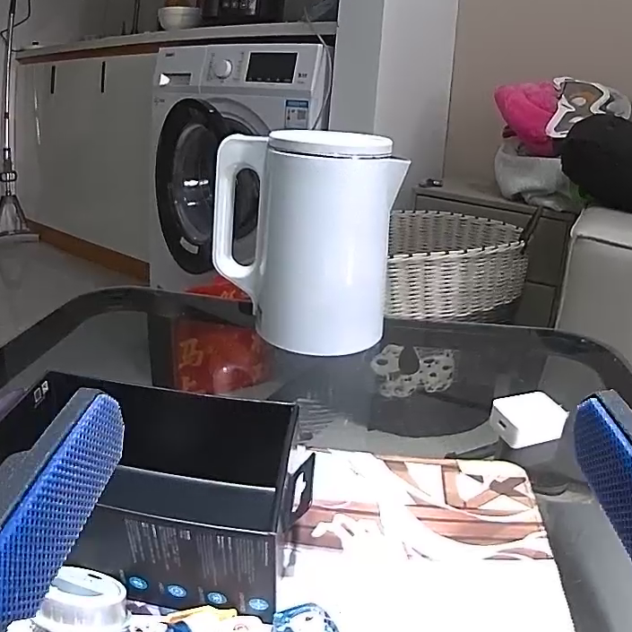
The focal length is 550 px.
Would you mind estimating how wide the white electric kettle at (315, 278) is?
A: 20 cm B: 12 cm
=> A
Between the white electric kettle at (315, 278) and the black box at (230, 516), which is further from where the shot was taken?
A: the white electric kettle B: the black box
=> A
